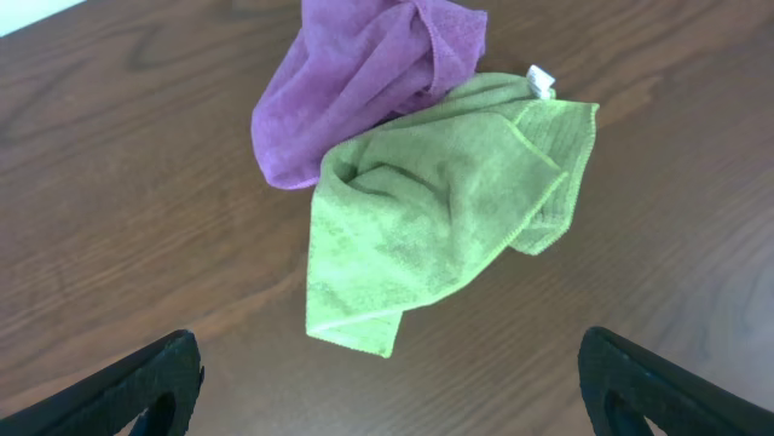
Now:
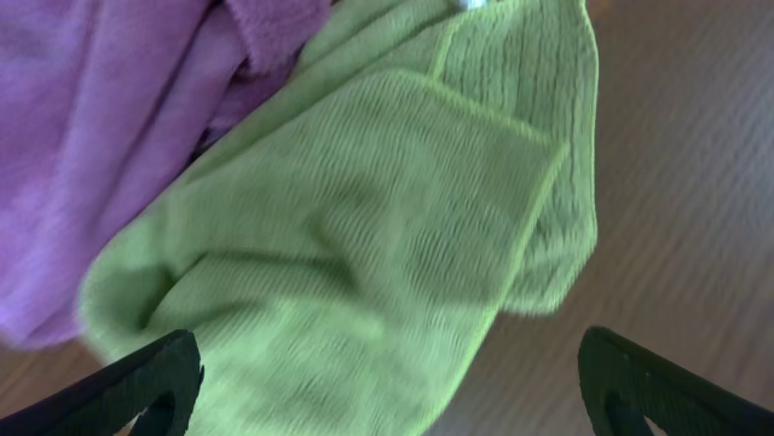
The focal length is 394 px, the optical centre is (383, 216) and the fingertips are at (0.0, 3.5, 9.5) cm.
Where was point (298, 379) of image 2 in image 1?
[401, 240]
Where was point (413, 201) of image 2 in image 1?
[486, 175]
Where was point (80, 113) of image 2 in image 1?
[351, 83]
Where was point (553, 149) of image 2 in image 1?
[560, 172]
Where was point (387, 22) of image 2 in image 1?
[499, 91]
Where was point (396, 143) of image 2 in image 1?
[487, 146]
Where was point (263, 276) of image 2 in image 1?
[406, 184]
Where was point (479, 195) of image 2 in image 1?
[517, 186]
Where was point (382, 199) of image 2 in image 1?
[475, 167]
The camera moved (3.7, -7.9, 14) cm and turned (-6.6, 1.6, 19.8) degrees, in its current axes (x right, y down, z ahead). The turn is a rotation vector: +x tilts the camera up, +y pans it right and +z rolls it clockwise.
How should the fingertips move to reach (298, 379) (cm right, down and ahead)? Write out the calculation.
Match in image 1: (401, 240)
Lens distortion: small
With the camera's turn undone = (401, 240) rotated by (6.6, -1.6, -19.8) degrees = (389, 190)
Parallax in y = 190 - 379 = -189 px
Pixels from centre = 190 - 216 = -26 px
Depth = (focal length * move down - pixels from centre * move ahead) / parallax = (394 * (-7.9) - (-26) * 14) / (-189) = (-3112.6 - (-364)) / (-189) = -2748.6 / (-189) = 14.5 cm
Right of the camera = (x - centre x) * depth / focal length = (298 - 383) * 14.5 / 394 = -3.1 cm
Down from the camera = (y - centre y) * depth / focal length = (379 - 216) * 14.5 / 394 = 6.0 cm
Offset = (right, down, depth) - fingertips = (-3.1, 6.0, 14.5) - (0.0, 3.5, 9.5) = (-3.1, 2.5, 5.0) cm
If I closed now, would that point be between the fingertips? no
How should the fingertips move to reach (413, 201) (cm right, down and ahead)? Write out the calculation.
Match in image 1: (486, 175)
Lens distortion: small
With the camera's turn undone = (486, 175) rotated by (6.6, -1.6, -19.8) degrees = (449, 98)
Parallax in y = 98 - 201 = -103 px
Pixels from centre = 98 - 216 = -118 px
Depth = (focal length * move down - pixels from centre * move ahead) / parallax = (394 * (-7.9) - (-118) * 14) / (-103) = (-3112.6 - (-1652)) / (-103) = -1460.6 / (-103) = 14.2 cm
Right of the camera = (x - centre x) * depth / focal length = (413 - 383) * 14.2 / 394 = 1.1 cm
Down from the camera = (y - centre y) * depth / focal length = (201 - 216) * 14.2 / 394 = -0.5 cm
Offset = (right, down, depth) - fingertips = (1.1, -0.5, 14.2) - (0.0, 3.5, 9.5) = (1.1, -4.0, 4.7) cm
If I closed now, would that point be between the fingertips? no
